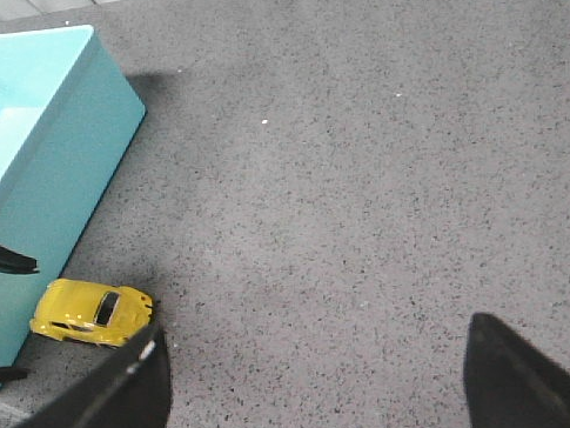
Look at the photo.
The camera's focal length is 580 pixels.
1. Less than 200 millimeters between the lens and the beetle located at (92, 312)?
no
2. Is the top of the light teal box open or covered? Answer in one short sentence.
The top of the box is open.
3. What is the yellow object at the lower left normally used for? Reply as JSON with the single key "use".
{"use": "playing with"}
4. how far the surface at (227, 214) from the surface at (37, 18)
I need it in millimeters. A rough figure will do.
505
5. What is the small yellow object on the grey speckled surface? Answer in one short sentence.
It is a toy car.
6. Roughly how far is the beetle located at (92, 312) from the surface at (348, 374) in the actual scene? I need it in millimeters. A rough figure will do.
196
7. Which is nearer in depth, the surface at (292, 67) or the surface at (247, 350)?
surface at (247, 350)
